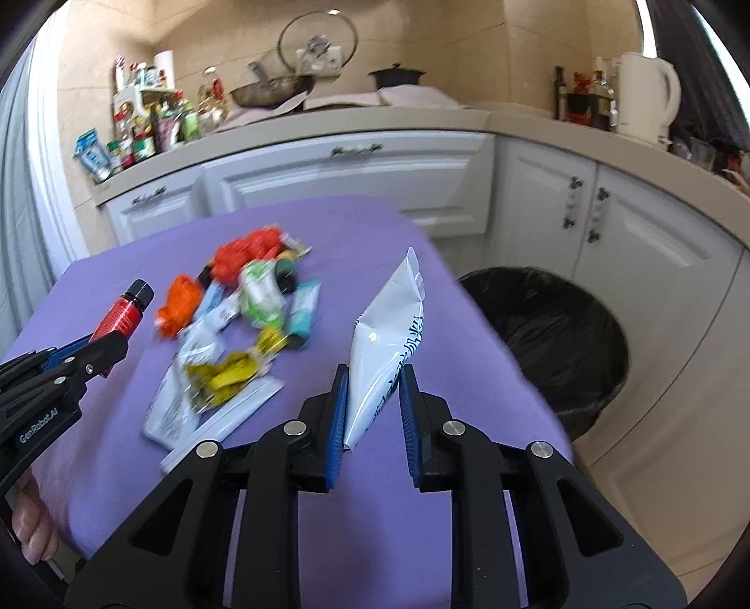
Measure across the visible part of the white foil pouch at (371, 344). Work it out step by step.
Actual span ≈ 2.5 cm
Edge pixels: (353, 335), (405, 362)
Span in the image = √((405 − 353)² + (362 − 335)²) = 59 px
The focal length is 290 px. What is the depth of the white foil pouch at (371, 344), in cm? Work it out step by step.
Distance from the camera = focal length × actual span / span in the image = 290 × 2.5 / 59 = 12.3 cm
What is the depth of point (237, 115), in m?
0.671
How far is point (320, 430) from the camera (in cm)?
7.7
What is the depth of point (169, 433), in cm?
13.1
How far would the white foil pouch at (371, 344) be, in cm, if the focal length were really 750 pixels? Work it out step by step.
Distance from the camera = focal length × actual span / span in the image = 750 × 2.5 / 59 = 31.8 cm
